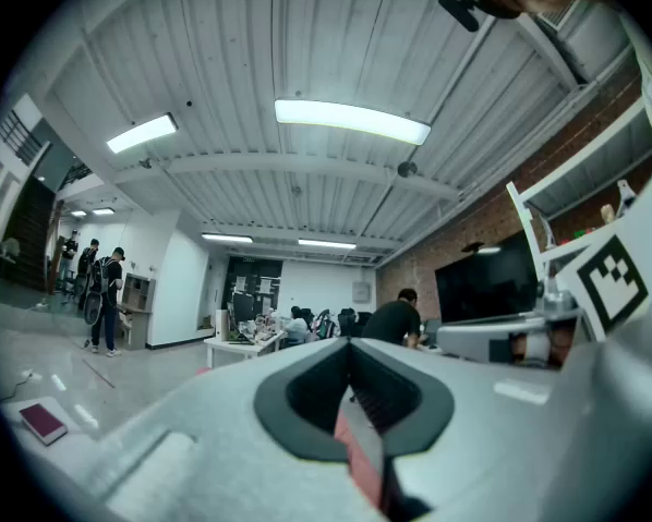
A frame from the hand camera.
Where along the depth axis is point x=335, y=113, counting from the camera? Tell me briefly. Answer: The estimated depth of point x=335, y=113 from the camera is 97.4 centimetres.
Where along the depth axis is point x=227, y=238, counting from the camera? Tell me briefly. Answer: The estimated depth of point x=227, y=238 from the camera is 330.9 centimetres.
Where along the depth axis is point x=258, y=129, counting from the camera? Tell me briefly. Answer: The estimated depth of point x=258, y=129 from the camera is 145.9 centimetres.
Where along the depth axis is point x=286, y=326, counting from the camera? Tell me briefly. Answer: The estimated depth of point x=286, y=326 from the camera is 285.1 centimetres.
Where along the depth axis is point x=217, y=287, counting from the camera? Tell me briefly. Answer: The estimated depth of point x=217, y=287 from the camera is 461.5 centimetres.
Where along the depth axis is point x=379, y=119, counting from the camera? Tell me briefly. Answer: The estimated depth of point x=379, y=119 from the camera is 96.7 centimetres.
